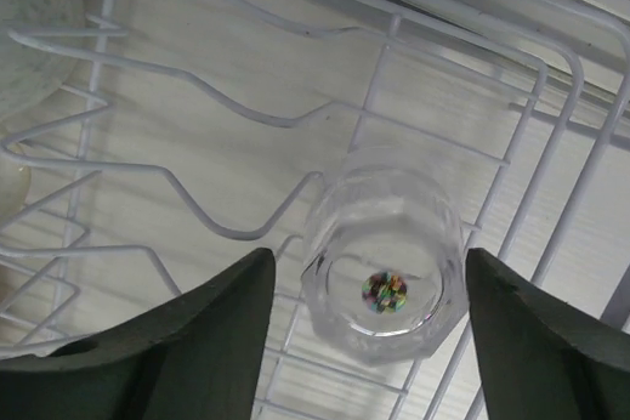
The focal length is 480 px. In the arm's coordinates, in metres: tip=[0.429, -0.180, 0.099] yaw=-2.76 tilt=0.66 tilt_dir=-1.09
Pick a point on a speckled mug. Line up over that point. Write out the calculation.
Speckled mug: at (29, 7)
Where the gripper would land: (369, 256)
Error right in the image: about -0.106 m
Error up in the image: about 0.075 m
Image right, in the arm's axes = (cos(yaw), sin(yaw)) = (cos(-2.76), sin(-2.76)) = (-0.928, -0.372)
Image up, in the arm's axes = (-sin(yaw), cos(yaw)) = (0.372, -0.928)
Move = error right * image right + error up * image up = -0.106 * (-0.928, -0.372) + 0.075 * (0.372, -0.928) = (0.126, -0.030) m
Goal = tip + move = (0.429, -0.180) + (0.126, -0.030) = (0.555, -0.210) m
Distance to move = sqrt(0.126^2 + (-0.030)^2) = 0.130 m
Lined up to begin with (within 0.02 m)? 0.130 >= 0.02, so no
